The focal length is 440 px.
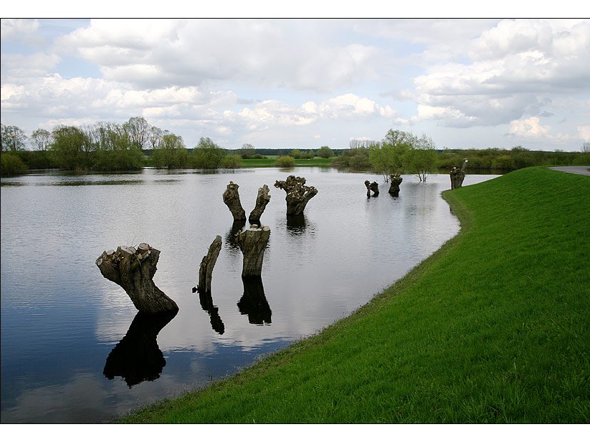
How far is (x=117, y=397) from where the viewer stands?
8736mm

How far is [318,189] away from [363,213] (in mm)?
21525

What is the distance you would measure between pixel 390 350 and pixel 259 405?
8.80ft

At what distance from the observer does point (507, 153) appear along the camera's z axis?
107ft

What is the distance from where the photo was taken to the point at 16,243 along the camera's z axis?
22775 millimetres

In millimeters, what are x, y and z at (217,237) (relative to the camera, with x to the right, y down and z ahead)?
(-2623, 560, 14945)

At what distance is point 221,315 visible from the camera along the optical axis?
1314 cm

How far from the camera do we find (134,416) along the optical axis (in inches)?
309

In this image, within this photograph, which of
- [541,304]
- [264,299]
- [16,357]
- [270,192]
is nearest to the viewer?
[541,304]

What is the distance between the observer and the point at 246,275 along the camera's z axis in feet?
54.3

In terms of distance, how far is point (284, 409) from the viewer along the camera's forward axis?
6.36 m

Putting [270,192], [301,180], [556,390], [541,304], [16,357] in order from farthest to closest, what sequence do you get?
[270,192]
[301,180]
[16,357]
[541,304]
[556,390]

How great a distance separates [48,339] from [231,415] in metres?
7.31

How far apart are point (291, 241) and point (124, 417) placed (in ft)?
52.1

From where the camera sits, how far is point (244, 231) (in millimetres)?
16359

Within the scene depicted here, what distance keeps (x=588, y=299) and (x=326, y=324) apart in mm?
6444

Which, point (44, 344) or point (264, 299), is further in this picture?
point (264, 299)

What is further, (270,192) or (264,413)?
(270,192)

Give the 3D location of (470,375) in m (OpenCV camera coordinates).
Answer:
(2.49, 2.18, 6.16)

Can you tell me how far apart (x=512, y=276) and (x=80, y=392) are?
10190 millimetres

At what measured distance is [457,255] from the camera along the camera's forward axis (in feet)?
54.6

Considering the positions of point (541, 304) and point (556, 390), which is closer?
point (556, 390)

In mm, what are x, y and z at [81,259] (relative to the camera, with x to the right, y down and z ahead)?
(-9503, 1724, 19747)
